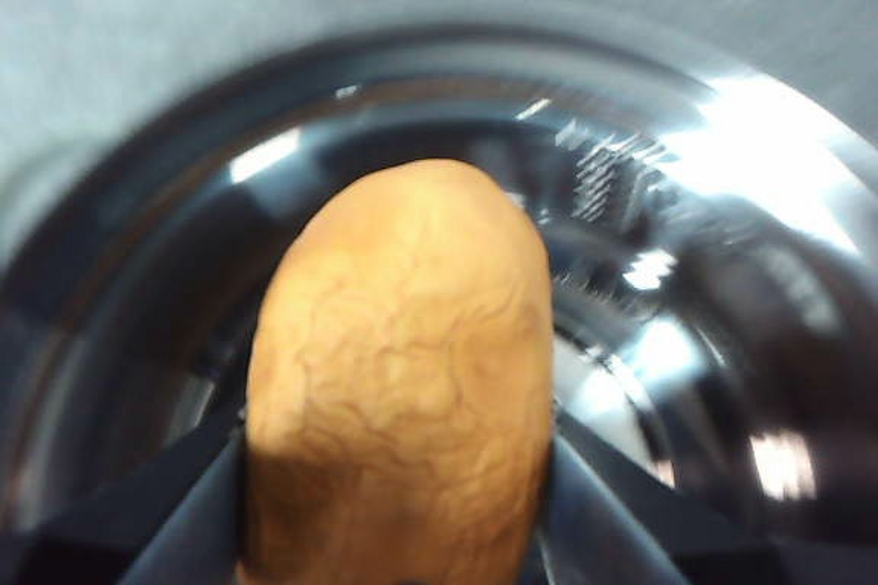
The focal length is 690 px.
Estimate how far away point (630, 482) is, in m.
0.098
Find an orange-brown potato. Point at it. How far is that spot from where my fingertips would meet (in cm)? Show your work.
Where the fingertips would meet: pixel (401, 410), depth ≈ 13.4 cm
Orange-brown potato: pixel (401, 370), depth ≈ 9.3 cm
Ahead = object depth - fingertip depth = 9.3 - 13.4 = -4.1 cm
Right of the fingertips ≈ 0.0 cm
Down from the fingertips ≈ -1.3 cm
Total distance = √(ahead² + right² + down²) = √((-4.1)² + 0.0² + (-1.3)²) = 4.3 cm
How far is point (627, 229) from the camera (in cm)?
19.3
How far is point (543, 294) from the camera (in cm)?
11.0
